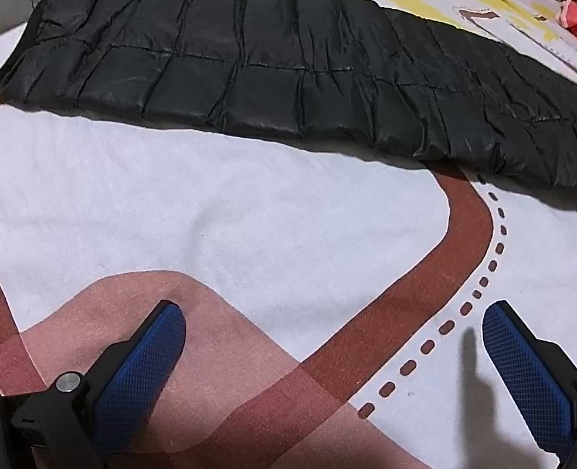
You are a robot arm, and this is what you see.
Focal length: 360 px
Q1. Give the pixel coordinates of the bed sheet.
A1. x=217, y=207

